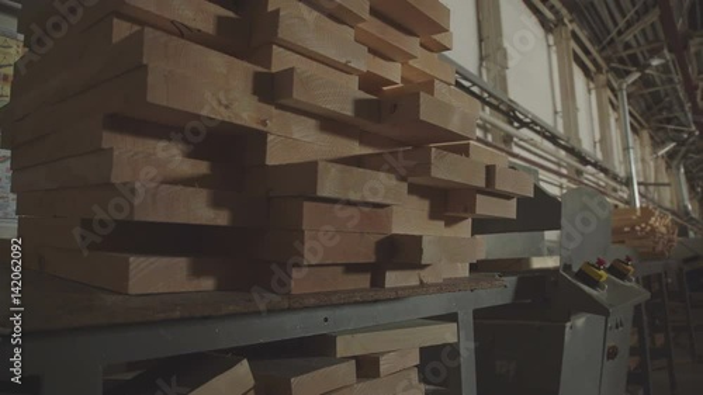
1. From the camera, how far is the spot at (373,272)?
118.3 centimeters
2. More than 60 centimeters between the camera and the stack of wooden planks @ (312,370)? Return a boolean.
true
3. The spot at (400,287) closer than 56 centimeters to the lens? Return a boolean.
false
